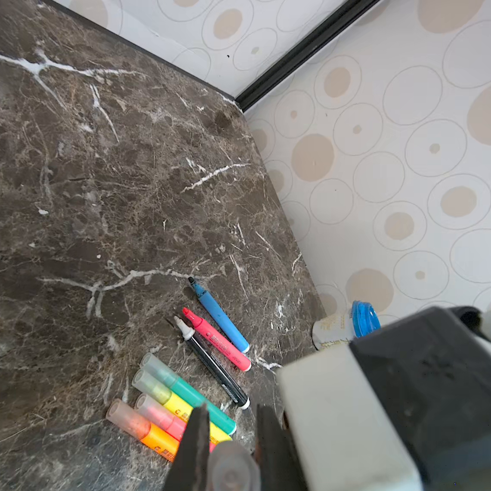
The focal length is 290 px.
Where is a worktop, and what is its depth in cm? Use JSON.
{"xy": [0, 223], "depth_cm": 21.9}
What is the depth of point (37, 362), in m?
0.21
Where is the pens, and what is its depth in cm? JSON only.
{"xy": [193, 395], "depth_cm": 28.5}
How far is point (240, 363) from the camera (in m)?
0.37
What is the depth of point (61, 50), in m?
0.33
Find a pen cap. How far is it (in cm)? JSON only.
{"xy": [231, 480], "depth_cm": 6.5}
